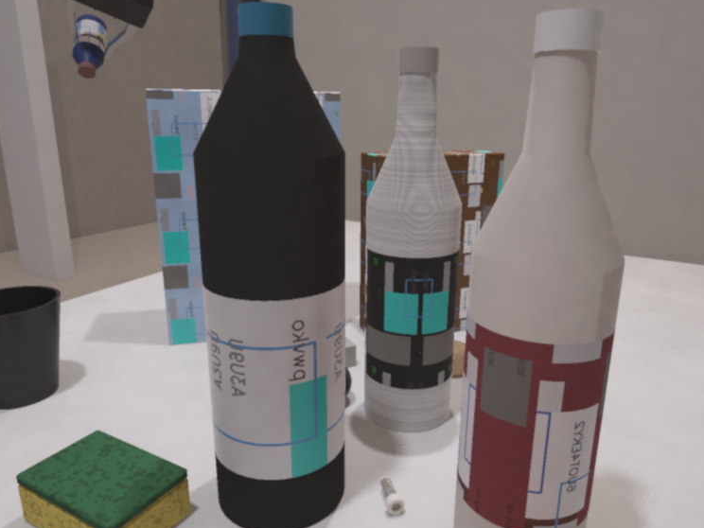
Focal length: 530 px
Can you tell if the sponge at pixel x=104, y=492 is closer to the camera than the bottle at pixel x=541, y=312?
No.
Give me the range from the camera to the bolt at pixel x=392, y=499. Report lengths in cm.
35.1
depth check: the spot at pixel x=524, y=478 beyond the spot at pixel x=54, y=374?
No.
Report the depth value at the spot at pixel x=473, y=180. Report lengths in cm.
59.6
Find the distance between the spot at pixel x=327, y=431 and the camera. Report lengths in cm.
33.5
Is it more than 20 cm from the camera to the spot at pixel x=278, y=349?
Yes.
